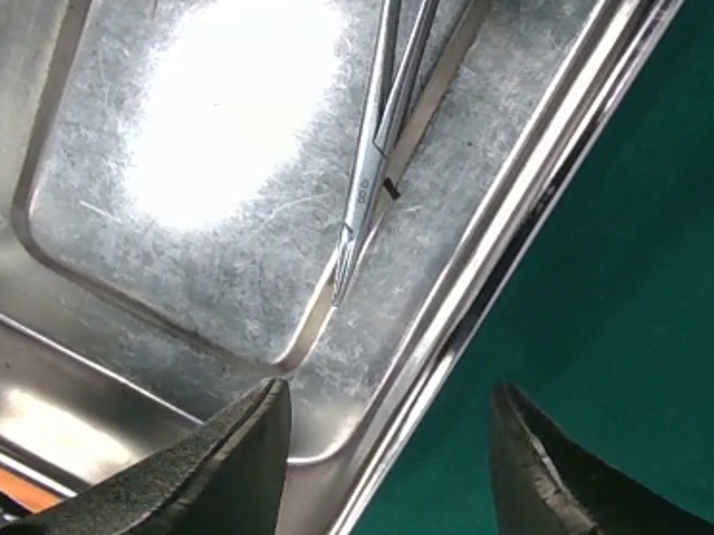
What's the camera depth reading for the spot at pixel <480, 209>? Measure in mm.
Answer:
Roughly 194 millimeters
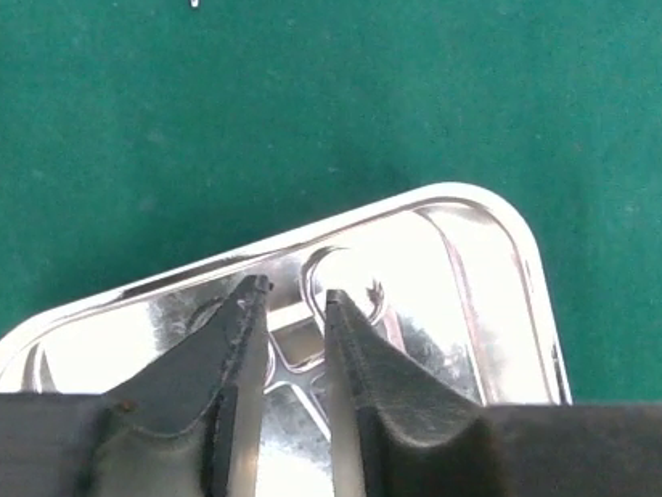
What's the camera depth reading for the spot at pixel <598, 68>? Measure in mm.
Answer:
Roughly 234 millimeters
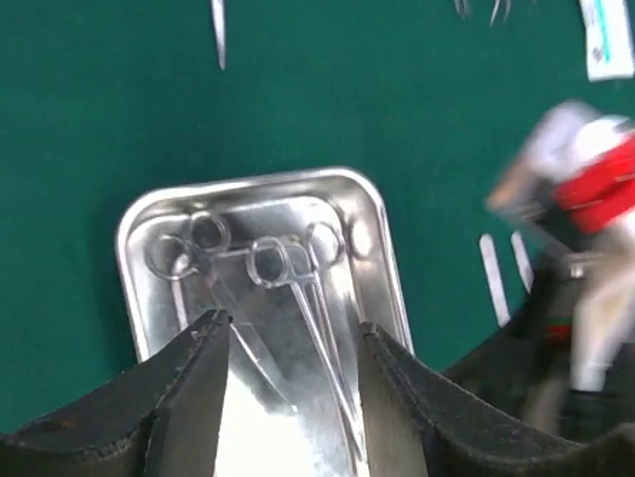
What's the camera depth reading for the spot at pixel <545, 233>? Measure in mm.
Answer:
Roughly 165 millimeters
